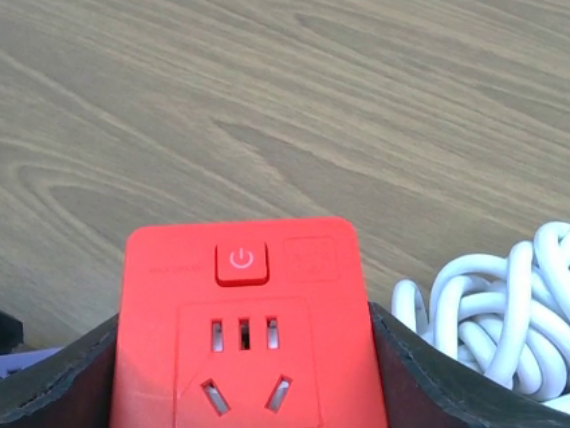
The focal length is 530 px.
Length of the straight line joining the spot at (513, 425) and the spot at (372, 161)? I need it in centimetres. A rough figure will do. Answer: 19
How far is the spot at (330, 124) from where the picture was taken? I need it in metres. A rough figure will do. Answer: 0.26
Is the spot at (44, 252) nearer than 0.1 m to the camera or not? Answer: no
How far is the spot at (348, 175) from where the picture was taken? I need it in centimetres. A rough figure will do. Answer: 25
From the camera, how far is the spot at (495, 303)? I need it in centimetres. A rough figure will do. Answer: 17
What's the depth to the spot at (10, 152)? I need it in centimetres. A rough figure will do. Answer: 26
